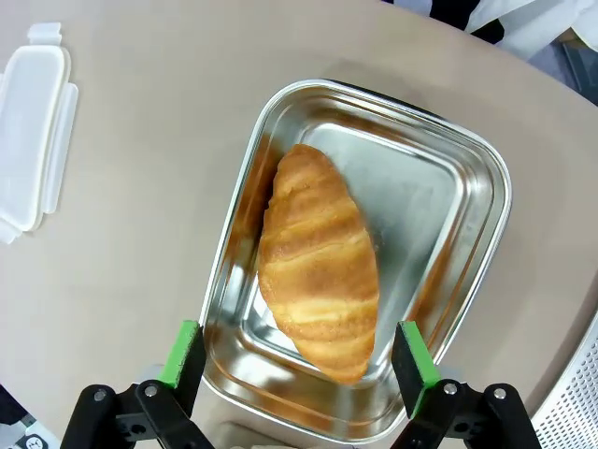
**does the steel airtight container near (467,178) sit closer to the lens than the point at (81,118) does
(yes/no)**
Yes

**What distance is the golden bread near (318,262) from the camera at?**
6.7 inches

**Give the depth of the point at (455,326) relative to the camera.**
6.0 inches

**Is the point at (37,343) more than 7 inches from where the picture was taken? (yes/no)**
Yes

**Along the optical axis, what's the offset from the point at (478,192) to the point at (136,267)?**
3.1 inches

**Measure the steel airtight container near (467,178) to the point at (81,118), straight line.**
11.7 inches

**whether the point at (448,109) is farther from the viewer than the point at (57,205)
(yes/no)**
No

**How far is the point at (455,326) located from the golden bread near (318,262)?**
3.0 inches

